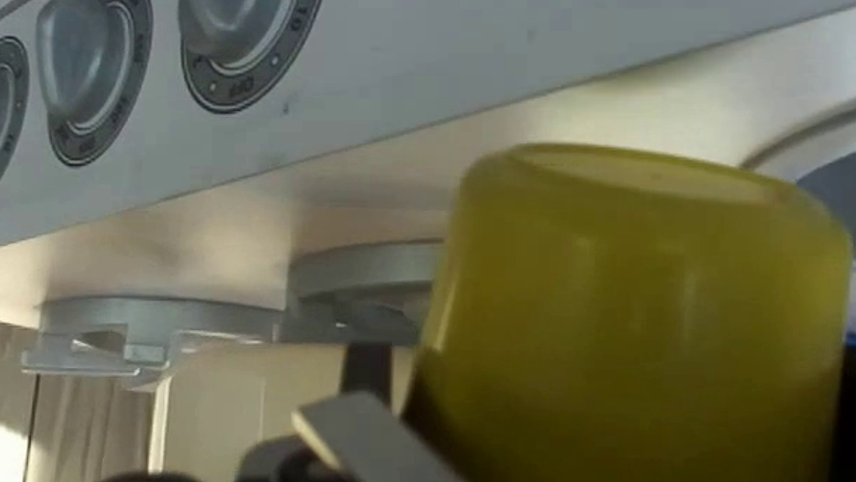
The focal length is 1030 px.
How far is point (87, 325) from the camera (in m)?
0.40
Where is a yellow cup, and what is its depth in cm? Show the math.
Pixel: (636, 319)
Endpoints: (416, 366), (833, 406)
Size in pixels = √((833 - 416)² + (406 - 366)²) = 419 px
True size ≈ 5.3 cm
Depth = focal length × true size / size in pixels = 1030 × 5.3 / 419 = 13.0 cm
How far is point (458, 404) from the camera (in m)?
0.13
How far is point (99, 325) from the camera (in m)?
0.40
